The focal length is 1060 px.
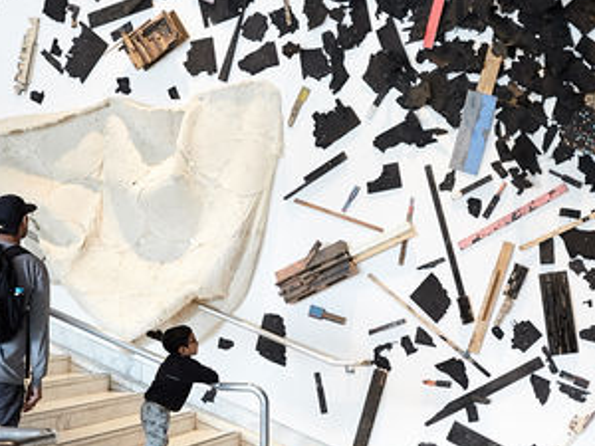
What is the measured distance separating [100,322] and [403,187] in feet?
6.79

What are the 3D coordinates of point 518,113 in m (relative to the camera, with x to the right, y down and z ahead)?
(1.29, -0.64, 6.15)

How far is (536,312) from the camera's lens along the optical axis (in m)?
6.08

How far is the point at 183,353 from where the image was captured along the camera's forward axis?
5.26 m

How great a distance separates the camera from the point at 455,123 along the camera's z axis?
6.28m

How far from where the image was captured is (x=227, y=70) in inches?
268

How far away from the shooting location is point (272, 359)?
21.7ft

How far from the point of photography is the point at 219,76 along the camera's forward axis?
6828mm

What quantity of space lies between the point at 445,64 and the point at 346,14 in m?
0.71

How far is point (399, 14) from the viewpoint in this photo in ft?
21.1

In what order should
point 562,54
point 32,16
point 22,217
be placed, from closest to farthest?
point 22,217
point 562,54
point 32,16

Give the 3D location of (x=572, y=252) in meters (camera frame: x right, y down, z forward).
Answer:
(1.58, 0.17, 6.03)

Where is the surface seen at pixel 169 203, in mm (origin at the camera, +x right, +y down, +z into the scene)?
(-783, -121, 6619)

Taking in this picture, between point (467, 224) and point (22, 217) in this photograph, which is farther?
point (467, 224)

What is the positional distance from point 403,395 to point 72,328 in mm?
2191

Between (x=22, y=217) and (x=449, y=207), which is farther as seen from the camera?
(x=449, y=207)

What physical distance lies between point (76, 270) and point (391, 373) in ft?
6.84

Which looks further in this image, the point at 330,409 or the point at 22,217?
the point at 330,409

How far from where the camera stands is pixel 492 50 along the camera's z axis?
622cm

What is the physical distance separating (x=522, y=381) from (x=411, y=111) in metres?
1.73

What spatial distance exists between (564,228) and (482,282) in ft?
1.86

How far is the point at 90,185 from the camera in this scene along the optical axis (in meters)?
6.87

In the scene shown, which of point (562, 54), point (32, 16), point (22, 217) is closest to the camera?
point (22, 217)
